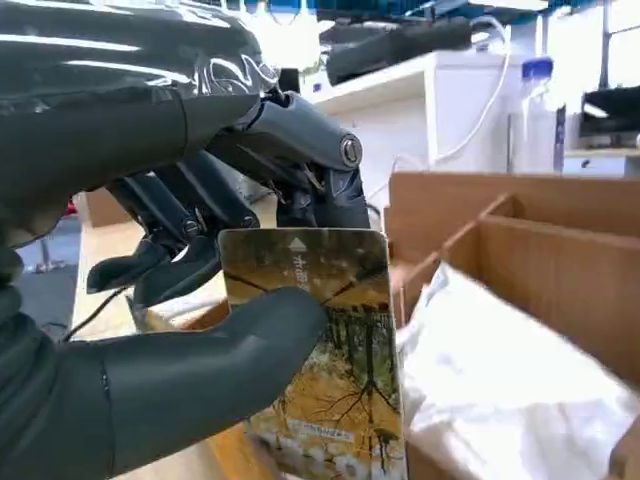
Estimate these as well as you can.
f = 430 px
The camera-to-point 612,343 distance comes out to 6 in.
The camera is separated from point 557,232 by 7 in.
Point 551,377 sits 5 in from the camera.
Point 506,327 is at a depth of 6 in.
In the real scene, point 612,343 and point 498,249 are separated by 2 in, point to point.
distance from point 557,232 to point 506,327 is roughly 2 in
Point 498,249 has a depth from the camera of 8 in.
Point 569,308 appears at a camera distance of 7 in.
